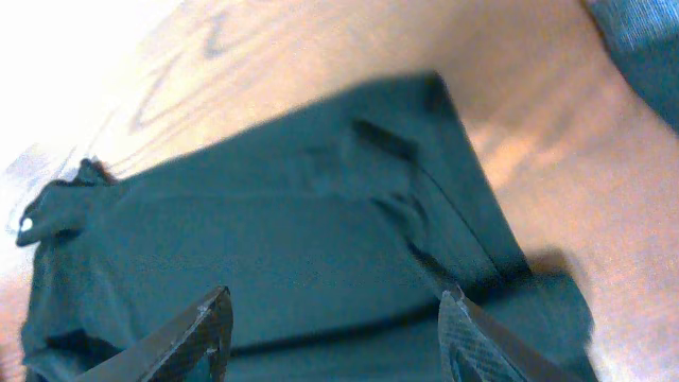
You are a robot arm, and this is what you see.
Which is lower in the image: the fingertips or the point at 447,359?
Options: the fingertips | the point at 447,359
the point at 447,359
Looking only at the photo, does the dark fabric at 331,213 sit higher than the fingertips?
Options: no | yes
yes
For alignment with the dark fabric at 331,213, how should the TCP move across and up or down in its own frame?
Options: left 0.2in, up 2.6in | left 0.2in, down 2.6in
left 0.2in, down 2.6in
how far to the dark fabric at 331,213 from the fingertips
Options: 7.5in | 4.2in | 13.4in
7.5in
